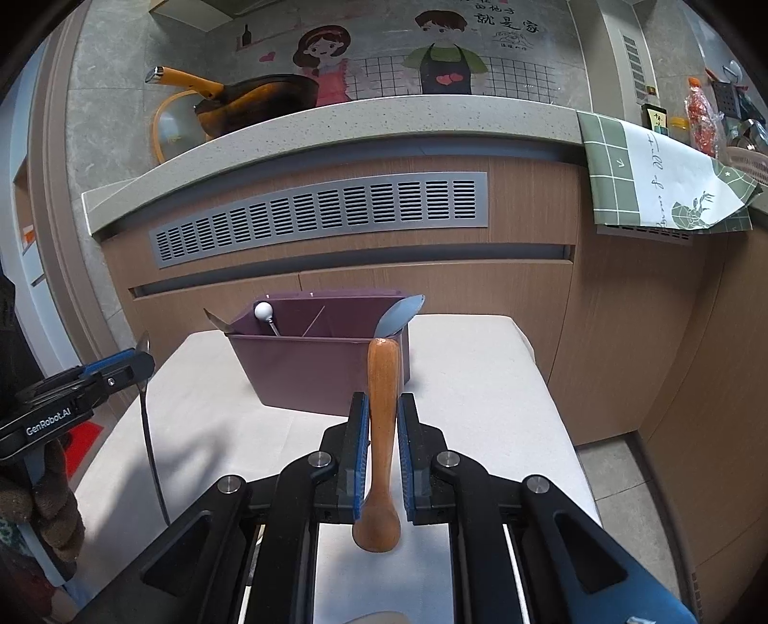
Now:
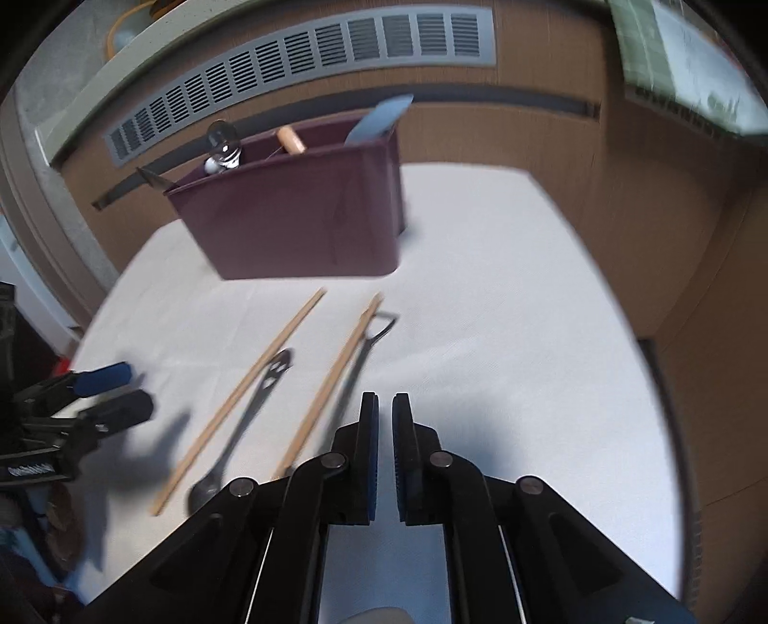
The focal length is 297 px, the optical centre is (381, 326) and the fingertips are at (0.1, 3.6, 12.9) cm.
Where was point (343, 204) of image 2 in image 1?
[370, 374]
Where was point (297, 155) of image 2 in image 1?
[339, 340]
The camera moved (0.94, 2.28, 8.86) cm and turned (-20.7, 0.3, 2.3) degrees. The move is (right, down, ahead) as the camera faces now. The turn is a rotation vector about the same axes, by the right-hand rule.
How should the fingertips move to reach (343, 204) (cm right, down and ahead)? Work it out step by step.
Match in image 1: (370, 374)
Lens distortion: too large to triangulate
Depth ~ 17.1 cm
Right of the camera ~ -2.3 cm
Down from the camera ~ -7.5 cm
Offset = (right, down, depth) - fingertips = (-2.3, -7.5, 17.1) - (0.1, 3.6, 12.9) = (-2.4, -11.1, 4.2) cm
Between the fingers? no
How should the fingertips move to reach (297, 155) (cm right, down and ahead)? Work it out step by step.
Match in image 1: (339, 340)
Lens distortion: too large to triangulate
Depth ~ 14.4 cm
Right of the camera ~ -4.8 cm
Down from the camera ~ -9.7 cm
Offset = (right, down, depth) - fingertips = (-4.8, -9.7, 14.4) - (0.1, 3.6, 12.9) = (-4.9, -13.3, 1.5) cm
Between the fingers? no
